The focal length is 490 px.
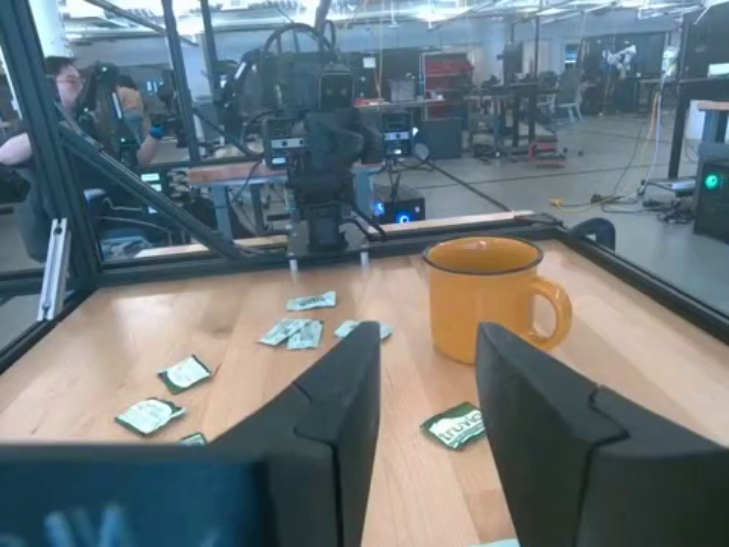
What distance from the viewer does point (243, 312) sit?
0.61 m

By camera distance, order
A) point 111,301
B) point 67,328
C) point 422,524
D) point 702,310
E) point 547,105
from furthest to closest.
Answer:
point 547,105 → point 111,301 → point 67,328 → point 702,310 → point 422,524

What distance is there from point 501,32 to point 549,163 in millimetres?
1376

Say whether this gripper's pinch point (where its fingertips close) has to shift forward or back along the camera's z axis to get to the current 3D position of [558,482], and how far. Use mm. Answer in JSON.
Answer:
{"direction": "back", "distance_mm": 41}

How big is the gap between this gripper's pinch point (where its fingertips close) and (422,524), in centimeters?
22.5

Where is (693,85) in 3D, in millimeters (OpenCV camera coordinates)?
(2513, -1435, 3648)

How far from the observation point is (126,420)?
1.358 ft

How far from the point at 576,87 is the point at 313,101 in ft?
16.29

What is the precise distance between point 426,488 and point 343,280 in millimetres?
398

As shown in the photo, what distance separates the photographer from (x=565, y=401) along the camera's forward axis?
0.07 m

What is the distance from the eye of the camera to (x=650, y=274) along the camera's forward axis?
582 mm

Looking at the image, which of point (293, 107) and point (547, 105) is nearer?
point (293, 107)

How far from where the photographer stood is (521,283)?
0.42m

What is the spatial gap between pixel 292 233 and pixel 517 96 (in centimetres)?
464.5

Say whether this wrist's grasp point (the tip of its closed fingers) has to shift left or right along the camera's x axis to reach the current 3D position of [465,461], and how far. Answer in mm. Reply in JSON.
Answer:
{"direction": "right", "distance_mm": 56}

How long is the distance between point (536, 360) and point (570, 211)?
4379 mm

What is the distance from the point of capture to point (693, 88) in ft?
11.97

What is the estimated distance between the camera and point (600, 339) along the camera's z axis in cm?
47.8

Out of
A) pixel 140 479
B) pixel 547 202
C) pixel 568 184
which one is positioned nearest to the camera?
pixel 140 479

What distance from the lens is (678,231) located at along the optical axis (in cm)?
361.8

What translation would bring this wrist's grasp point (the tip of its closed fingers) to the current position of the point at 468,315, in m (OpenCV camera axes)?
(0.078, 0.018, 0.325)

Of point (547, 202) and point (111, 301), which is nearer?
point (111, 301)

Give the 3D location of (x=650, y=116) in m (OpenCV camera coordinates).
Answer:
(2.833, -1.557, 4.748)

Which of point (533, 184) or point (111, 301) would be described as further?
point (533, 184)

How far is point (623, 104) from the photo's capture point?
15.632ft

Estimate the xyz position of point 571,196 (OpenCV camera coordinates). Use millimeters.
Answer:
(1807, -670, 4227)

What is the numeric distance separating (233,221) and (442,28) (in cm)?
366.4
